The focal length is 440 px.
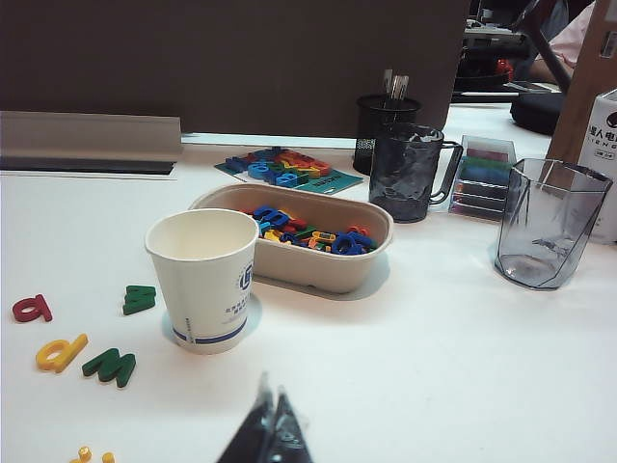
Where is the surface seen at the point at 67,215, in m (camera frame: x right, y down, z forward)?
(-0.270, -0.016, 0.482)

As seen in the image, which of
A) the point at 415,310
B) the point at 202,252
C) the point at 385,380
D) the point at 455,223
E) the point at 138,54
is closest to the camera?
the point at 385,380

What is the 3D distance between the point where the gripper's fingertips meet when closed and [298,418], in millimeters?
192

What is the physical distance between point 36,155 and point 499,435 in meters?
0.681

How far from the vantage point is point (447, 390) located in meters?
0.297

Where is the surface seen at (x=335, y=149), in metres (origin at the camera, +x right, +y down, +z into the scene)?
(0.037, -0.137, 0.739)

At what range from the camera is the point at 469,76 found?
114.6 centimetres

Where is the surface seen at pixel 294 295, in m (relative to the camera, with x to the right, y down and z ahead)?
(-0.017, 0.057, 0.380)

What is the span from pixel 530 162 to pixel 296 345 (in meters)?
0.286

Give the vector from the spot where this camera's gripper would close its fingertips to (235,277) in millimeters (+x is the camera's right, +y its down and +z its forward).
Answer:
(-42, -6, 191)

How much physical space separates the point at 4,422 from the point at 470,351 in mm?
310

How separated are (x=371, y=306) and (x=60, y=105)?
58.5 centimetres

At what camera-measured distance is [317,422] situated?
0.269 m

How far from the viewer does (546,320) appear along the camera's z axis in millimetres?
368

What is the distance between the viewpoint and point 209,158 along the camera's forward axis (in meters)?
0.664

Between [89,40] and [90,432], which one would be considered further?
[89,40]

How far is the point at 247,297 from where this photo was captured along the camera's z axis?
1.037 ft

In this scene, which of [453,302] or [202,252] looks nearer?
[202,252]

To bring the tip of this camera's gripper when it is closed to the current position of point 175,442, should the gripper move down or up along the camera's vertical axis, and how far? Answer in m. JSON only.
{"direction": "down", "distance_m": 0.084}

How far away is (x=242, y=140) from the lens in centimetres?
74.3

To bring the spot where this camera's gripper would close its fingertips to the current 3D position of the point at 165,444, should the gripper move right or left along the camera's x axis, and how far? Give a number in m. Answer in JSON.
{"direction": "left", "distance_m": 0.076}

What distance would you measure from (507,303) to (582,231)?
0.086 metres

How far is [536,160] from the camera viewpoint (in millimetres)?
423

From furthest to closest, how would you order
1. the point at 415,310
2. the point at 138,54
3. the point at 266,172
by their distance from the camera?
the point at 138,54 → the point at 266,172 → the point at 415,310

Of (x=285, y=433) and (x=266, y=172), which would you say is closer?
(x=285, y=433)

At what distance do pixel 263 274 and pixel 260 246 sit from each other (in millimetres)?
37

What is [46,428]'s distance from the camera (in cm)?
25.5
